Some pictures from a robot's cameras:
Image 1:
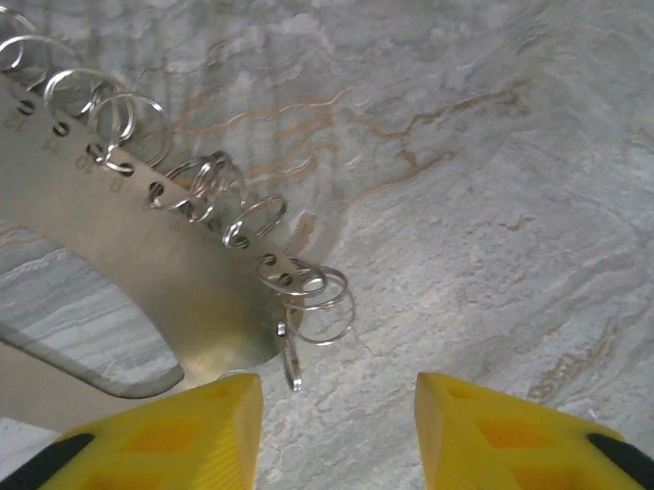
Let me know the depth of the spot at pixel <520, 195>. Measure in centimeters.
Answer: 16 centimetres
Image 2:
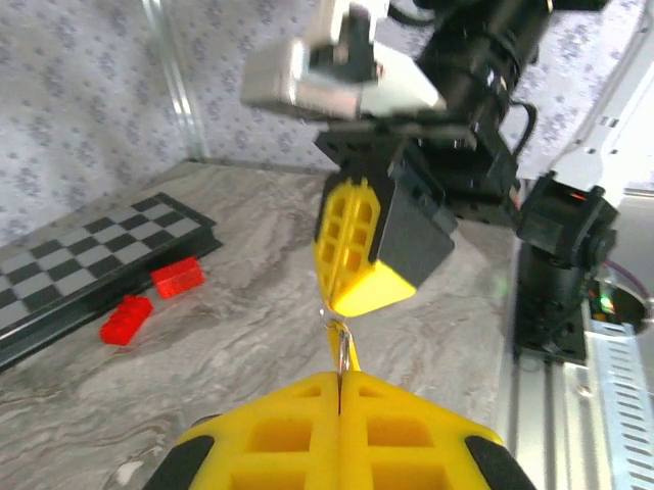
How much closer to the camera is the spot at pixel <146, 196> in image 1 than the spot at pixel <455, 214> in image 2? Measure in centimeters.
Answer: 9 centimetres
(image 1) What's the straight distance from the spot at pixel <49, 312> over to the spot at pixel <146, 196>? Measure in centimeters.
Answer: 4 centimetres
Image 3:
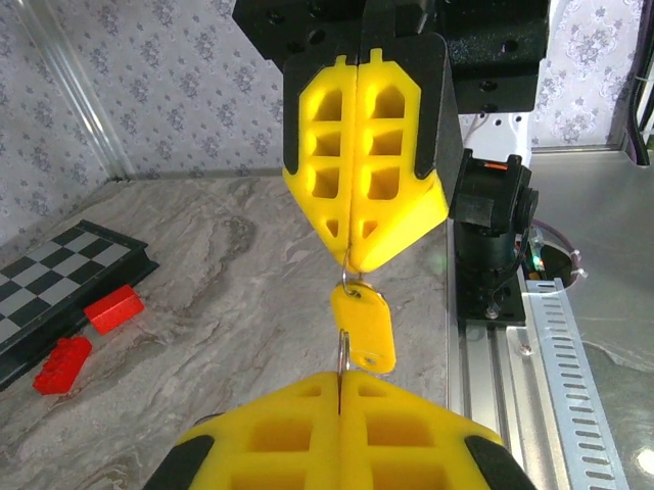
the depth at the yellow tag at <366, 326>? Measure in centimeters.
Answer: 14 centimetres
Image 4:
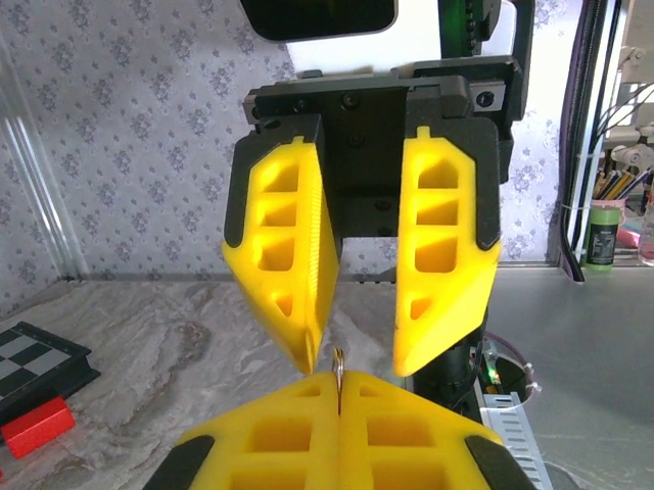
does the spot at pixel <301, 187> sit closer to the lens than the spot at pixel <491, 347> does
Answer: yes
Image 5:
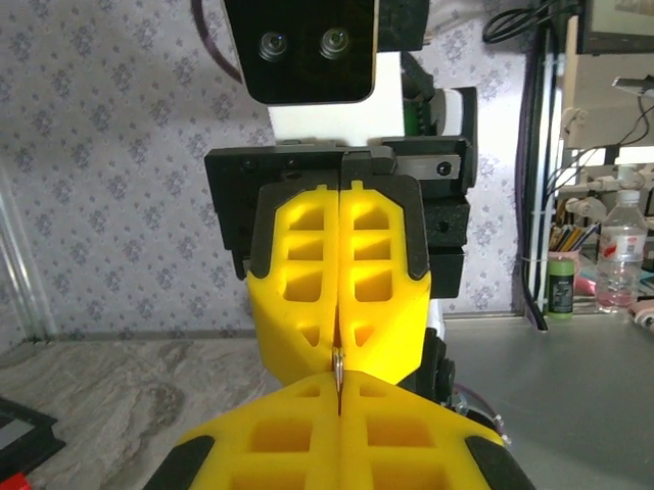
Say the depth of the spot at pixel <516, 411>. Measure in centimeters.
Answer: 53 centimetres
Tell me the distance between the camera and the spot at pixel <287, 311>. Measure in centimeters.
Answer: 10 centimetres
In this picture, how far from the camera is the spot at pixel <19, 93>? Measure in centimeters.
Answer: 73 centimetres
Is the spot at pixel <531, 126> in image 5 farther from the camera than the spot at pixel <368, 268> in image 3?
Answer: yes
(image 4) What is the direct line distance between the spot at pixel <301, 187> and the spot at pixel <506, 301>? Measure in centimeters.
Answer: 61 centimetres
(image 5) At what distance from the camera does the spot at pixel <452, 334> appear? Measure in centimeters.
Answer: 72 centimetres
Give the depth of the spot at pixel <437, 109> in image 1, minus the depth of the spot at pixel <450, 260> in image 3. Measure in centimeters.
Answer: -37 centimetres
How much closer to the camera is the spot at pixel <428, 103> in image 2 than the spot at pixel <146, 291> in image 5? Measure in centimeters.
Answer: 65 centimetres
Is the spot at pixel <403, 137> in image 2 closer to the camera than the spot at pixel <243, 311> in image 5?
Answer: yes
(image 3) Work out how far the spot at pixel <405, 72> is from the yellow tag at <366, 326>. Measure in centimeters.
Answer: 8 centimetres
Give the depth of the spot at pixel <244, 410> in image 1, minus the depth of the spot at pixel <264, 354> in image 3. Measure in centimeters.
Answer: -36 centimetres
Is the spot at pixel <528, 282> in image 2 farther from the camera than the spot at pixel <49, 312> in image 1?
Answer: yes
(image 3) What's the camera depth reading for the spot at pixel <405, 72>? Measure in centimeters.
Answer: 11 centimetres
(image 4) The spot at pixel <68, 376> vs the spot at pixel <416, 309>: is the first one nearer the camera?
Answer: no
